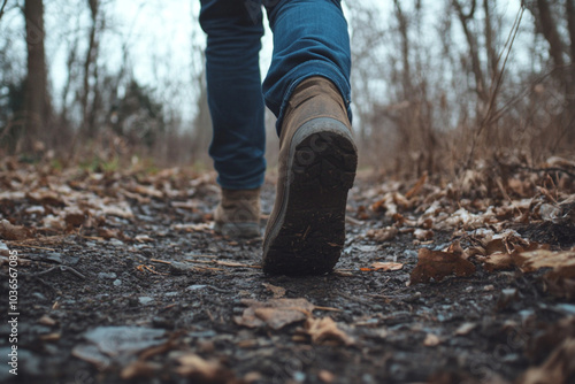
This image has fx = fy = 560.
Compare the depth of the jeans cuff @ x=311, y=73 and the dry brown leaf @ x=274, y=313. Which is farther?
The jeans cuff.

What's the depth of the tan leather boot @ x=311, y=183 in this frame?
71.6 centimetres.

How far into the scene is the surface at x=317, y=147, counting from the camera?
69.7 centimetres.

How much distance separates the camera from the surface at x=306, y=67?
76.0 centimetres.

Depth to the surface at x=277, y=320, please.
62.2 centimetres.

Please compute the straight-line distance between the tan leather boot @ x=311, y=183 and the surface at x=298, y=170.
2.3 centimetres.

